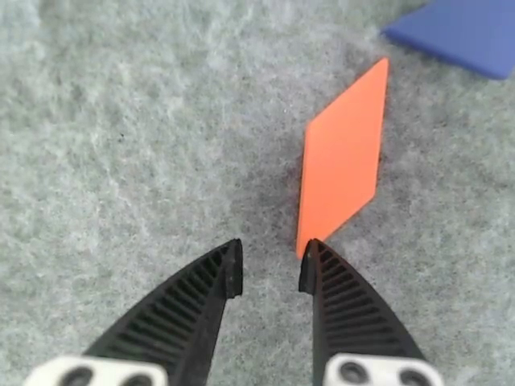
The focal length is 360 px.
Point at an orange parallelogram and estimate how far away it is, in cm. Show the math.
Pixel: (342, 145)
Endpoints: (304, 153), (377, 161)
Size in the image = √((377 - 304)² + (161 - 153)²) = 73 px
Actual size ≈ 2.6 cm
Depth = focal length × actual size / size in the image = 360 × 2.6 / 73 = 12.8 cm
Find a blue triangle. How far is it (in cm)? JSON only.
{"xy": [469, 34], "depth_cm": 12.4}
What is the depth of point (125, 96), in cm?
12.9
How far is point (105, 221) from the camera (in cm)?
13.4
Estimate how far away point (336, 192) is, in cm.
12.9
